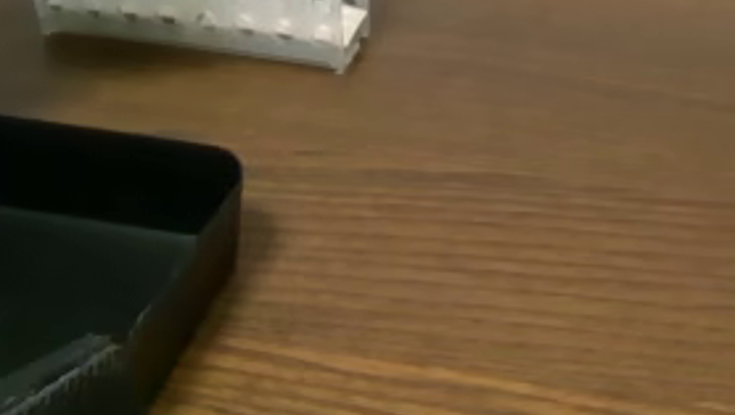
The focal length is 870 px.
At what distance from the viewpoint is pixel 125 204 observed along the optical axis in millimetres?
388

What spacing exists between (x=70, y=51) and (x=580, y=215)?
30.6cm

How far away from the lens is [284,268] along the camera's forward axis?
0.376m

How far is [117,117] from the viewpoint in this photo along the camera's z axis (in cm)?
46.9

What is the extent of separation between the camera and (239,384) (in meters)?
0.331

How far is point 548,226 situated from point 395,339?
94mm

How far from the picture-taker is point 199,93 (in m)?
0.485

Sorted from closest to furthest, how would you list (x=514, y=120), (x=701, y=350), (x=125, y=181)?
(x=701, y=350) < (x=125, y=181) < (x=514, y=120)

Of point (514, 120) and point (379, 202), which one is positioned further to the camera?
point (514, 120)

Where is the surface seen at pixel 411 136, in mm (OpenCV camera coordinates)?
(23, -37, 448)

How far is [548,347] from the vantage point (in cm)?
33.5

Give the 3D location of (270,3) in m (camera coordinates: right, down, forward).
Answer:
(-0.051, -0.112, 0.489)

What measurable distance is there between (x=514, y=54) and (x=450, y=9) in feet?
0.219

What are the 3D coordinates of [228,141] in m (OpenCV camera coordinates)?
(-0.066, -0.033, 0.448)

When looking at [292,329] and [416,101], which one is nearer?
[292,329]

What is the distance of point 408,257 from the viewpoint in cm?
37.8

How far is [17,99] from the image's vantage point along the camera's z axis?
1.591 feet

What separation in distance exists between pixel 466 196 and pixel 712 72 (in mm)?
193

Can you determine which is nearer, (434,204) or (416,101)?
(434,204)

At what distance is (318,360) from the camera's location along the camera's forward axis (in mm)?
337

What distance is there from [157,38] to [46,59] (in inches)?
2.27

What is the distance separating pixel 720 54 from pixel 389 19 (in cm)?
21.0

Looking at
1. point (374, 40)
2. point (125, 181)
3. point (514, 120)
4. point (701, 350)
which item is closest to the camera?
point (701, 350)
